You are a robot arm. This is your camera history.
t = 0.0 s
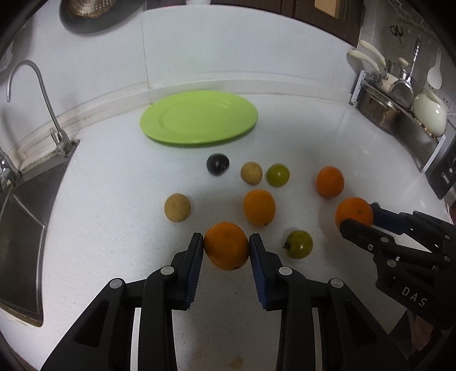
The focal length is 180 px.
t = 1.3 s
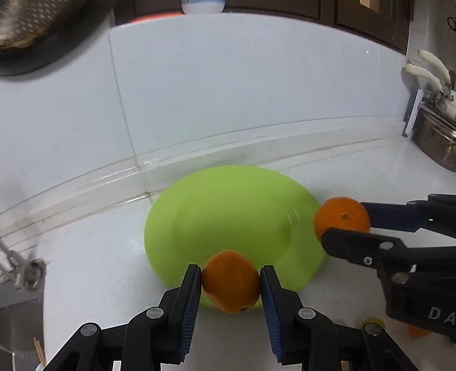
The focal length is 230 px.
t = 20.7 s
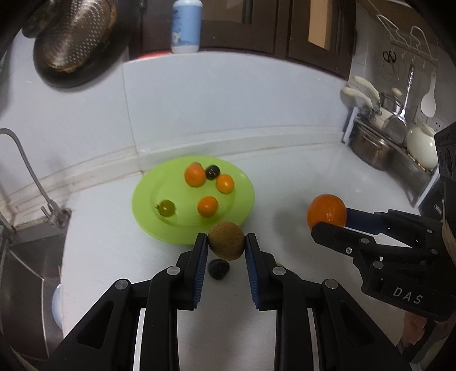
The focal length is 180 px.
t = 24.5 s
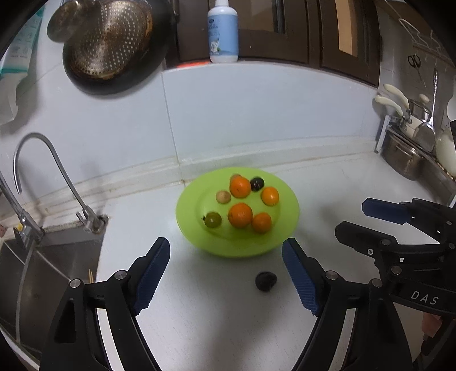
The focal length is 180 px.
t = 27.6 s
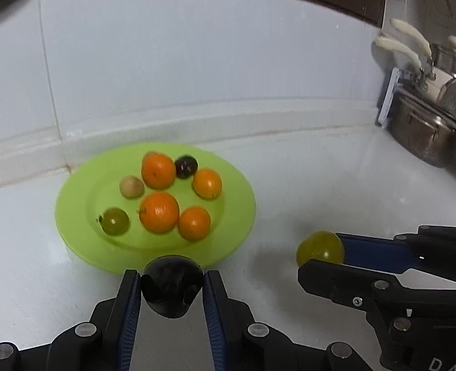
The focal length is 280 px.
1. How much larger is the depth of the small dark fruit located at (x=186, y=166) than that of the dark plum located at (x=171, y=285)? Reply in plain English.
The extra depth of the small dark fruit located at (x=186, y=166) over the dark plum located at (x=171, y=285) is 22.5 cm.
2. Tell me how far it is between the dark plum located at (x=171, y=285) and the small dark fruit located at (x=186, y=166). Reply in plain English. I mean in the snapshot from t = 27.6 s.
The 3D distance between the dark plum located at (x=171, y=285) and the small dark fruit located at (x=186, y=166) comes to 23.6 cm.
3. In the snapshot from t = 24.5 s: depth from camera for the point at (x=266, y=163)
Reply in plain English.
The point at (x=266, y=163) lies at roughly 41.8 cm from the camera.
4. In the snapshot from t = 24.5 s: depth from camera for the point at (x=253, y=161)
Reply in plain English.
The estimated depth of the point at (x=253, y=161) from the camera is 40.6 cm.
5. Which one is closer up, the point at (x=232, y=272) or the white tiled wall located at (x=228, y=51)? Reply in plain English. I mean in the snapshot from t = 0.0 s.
Of the point at (x=232, y=272) and the white tiled wall located at (x=228, y=51), nearest the camera position is the point at (x=232, y=272).
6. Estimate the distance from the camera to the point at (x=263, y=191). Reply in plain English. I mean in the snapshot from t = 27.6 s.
The distance from the camera to the point at (x=263, y=191) is 35.4 cm.
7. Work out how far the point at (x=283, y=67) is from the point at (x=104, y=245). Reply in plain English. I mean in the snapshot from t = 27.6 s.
Going straight from the point at (x=283, y=67) to the point at (x=104, y=245) covers 39.2 cm.
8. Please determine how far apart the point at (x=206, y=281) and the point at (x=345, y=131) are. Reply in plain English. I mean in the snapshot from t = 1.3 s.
The direct distance between the point at (x=206, y=281) and the point at (x=345, y=131) works out to 44.1 cm.
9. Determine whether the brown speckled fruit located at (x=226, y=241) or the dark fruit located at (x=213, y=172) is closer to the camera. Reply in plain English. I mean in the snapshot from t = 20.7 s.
The brown speckled fruit located at (x=226, y=241) and the dark fruit located at (x=213, y=172) differ in depth, and the closer of them is the brown speckled fruit.
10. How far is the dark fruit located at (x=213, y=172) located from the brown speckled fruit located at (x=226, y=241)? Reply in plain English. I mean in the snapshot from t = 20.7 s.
The brown speckled fruit located at (x=226, y=241) lies at a distance from the dark fruit located at (x=213, y=172) of about 23.7 cm.
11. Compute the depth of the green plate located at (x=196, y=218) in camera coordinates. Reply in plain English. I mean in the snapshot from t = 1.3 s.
As far as I can tell, the green plate located at (x=196, y=218) is 28.1 cm from the camera.
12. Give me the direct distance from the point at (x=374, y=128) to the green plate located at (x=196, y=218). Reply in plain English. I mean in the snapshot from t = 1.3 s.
The estimated distance from the green plate located at (x=196, y=218) to the point at (x=374, y=128) is 47.2 cm.
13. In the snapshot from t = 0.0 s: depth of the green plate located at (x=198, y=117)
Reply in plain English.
The distance from the camera to the green plate located at (x=198, y=117) is 30.2 cm.
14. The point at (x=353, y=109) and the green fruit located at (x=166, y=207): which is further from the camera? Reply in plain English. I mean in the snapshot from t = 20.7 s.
Looking at the point at (x=353, y=109) and the green fruit located at (x=166, y=207), the one further back is the point at (x=353, y=109).
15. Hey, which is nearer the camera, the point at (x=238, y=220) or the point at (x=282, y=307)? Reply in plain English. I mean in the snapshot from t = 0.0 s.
Looking at the point at (x=238, y=220) and the point at (x=282, y=307), the camera sits closer to the point at (x=282, y=307).
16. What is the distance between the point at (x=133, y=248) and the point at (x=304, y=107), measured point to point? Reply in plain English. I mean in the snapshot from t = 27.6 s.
Between the point at (x=133, y=248) and the point at (x=304, y=107), the distance is 40.8 cm.
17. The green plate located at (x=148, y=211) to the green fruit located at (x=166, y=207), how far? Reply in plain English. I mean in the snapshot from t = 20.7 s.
Going straight from the green plate located at (x=148, y=211) to the green fruit located at (x=166, y=207) covers 3.7 cm.
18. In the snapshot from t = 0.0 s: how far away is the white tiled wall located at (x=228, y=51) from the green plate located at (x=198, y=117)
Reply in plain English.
As the crow flies, the green plate located at (x=198, y=117) to the white tiled wall located at (x=228, y=51) is 20.4 cm.
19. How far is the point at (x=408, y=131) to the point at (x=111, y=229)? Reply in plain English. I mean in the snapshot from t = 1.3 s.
Measured in 3D, the distance from the point at (x=408, y=131) to the point at (x=111, y=229) is 76.7 cm.
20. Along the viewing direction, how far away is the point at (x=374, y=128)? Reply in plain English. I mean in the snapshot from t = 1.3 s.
Looking through the camera, the point at (x=374, y=128) is about 45.8 cm away.
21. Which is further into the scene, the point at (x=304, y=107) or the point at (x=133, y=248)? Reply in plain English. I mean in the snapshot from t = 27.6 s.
Depth comparison of the point at (x=304, y=107) and the point at (x=133, y=248): the farther is the point at (x=304, y=107).
